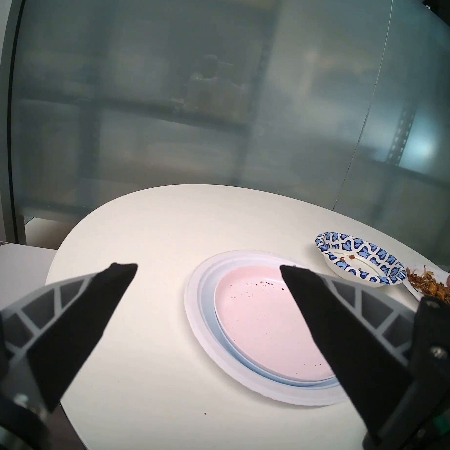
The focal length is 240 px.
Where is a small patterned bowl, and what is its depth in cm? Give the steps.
Pixel: (375, 265)
Edges: (316, 245), (406, 277)
Apparent size = √((406 − 316)² + (277 − 245)²) = 96 px
Physical size ≈ 17.1 cm
Distance = focal length × physical size ÷ apparent size = 240 × 17.1 ÷ 96 = 42.8 cm
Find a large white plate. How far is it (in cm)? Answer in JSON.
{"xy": [327, 392], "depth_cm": 19.2}
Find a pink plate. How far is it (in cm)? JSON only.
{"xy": [259, 316], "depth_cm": 29.2}
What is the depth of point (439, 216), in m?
1.142
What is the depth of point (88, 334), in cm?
7.5
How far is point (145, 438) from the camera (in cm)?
14.9
